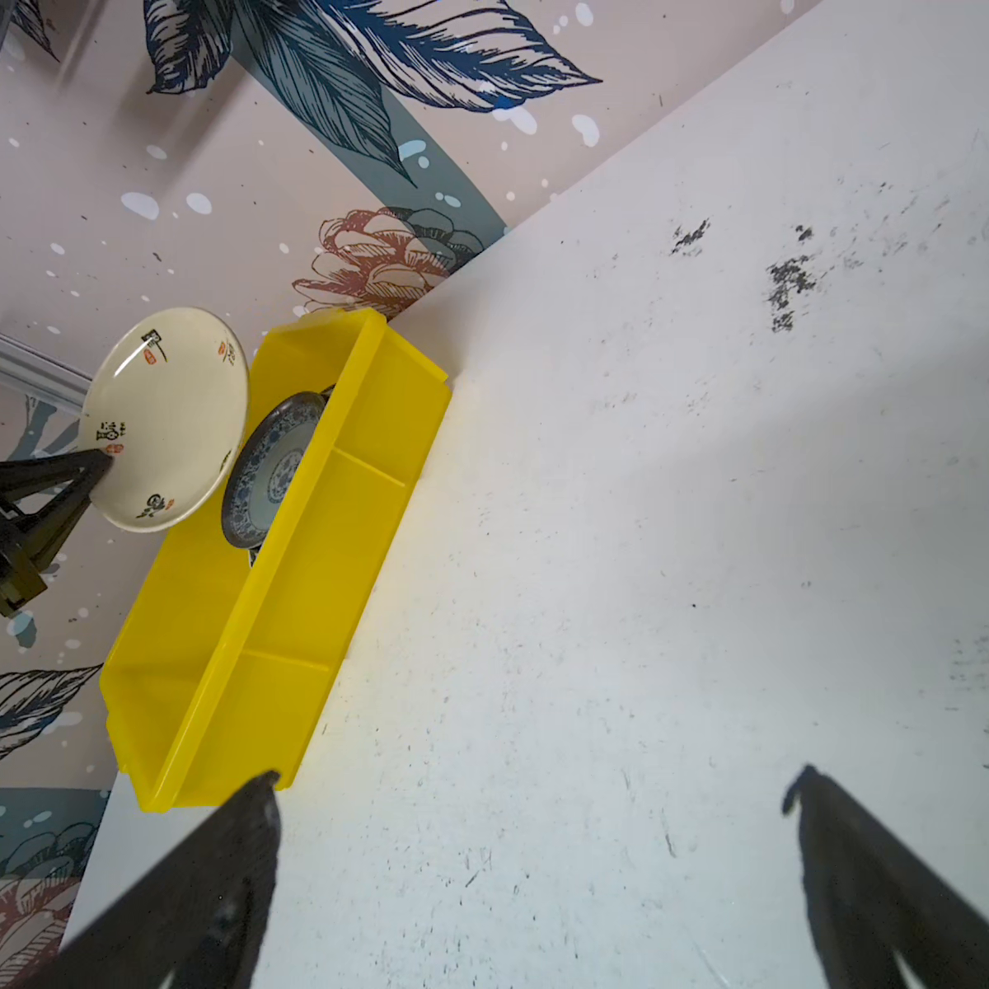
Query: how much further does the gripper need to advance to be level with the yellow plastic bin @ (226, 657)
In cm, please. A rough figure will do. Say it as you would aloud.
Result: twenty-three centimetres
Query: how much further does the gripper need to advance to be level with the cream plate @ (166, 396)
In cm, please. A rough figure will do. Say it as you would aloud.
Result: thirty-four centimetres
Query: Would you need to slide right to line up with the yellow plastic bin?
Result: no
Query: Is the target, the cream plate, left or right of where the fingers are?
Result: left
